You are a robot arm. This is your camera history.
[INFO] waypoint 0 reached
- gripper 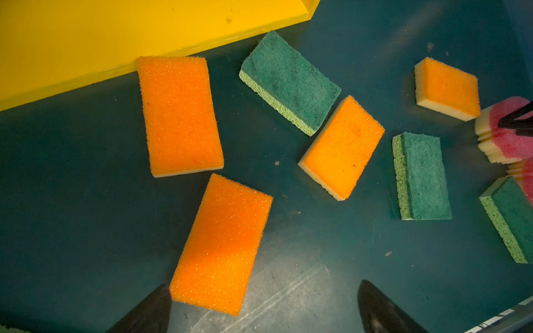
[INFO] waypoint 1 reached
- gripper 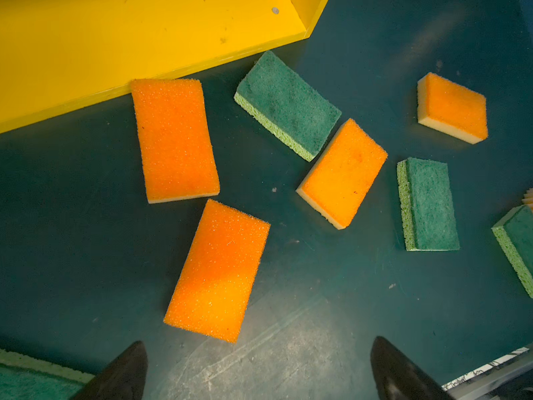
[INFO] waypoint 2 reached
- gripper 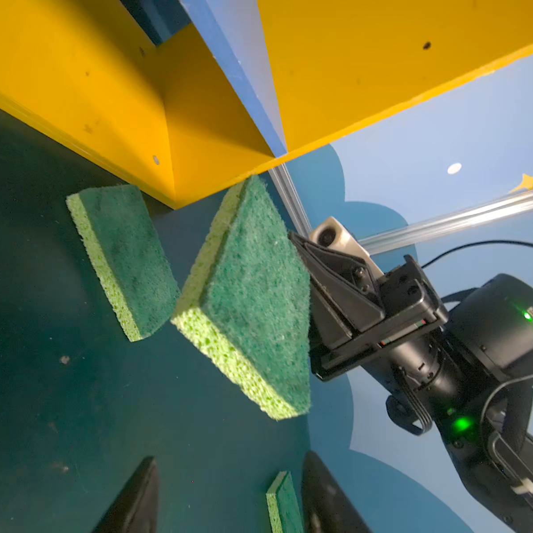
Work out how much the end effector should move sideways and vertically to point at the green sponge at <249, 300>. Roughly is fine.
Right 0.01 m / up 0.04 m

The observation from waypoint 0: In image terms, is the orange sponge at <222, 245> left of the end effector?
Yep

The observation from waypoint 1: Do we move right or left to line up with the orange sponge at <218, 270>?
Left

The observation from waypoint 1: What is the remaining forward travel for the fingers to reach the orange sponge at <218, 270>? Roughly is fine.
Roughly 0.11 m

